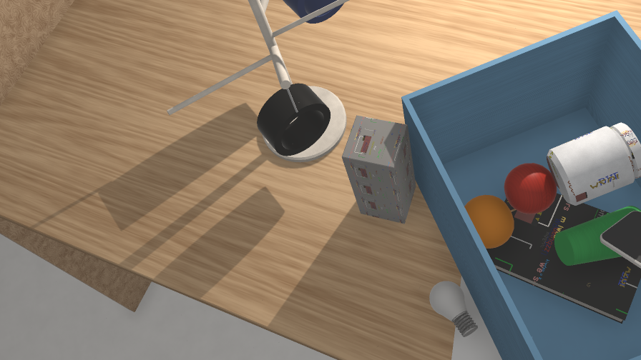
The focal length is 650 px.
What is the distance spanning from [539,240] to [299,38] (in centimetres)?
56.6

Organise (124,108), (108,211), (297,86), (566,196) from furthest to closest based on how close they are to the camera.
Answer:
(124,108), (108,211), (297,86), (566,196)

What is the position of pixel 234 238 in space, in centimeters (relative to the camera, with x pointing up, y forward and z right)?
(-9.5, 103.8, -13.9)

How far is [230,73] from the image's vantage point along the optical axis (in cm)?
119.0

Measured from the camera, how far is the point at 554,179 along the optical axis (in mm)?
860

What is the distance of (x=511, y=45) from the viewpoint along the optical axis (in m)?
1.102

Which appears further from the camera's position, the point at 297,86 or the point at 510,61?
the point at 297,86

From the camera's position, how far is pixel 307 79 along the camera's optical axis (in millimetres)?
1151

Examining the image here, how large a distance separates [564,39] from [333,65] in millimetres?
433

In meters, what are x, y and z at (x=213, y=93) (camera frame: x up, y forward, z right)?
(0.159, 1.178, -0.195)

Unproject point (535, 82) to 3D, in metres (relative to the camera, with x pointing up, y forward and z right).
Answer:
(0.137, 0.904, 0.301)

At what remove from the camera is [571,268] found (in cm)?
89.5

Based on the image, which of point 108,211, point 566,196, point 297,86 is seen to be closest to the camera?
point 566,196

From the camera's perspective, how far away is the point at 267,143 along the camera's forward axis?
109.0cm

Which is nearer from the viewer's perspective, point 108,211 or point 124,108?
point 108,211

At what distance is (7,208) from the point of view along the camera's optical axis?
3.771ft

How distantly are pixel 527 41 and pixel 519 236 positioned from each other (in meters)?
0.368

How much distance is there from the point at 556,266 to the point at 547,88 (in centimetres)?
25.5

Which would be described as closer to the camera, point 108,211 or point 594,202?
point 594,202

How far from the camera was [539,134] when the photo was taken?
3.329 ft

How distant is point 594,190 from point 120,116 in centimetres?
82.3

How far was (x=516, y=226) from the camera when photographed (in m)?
0.937

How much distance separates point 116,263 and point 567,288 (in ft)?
2.280
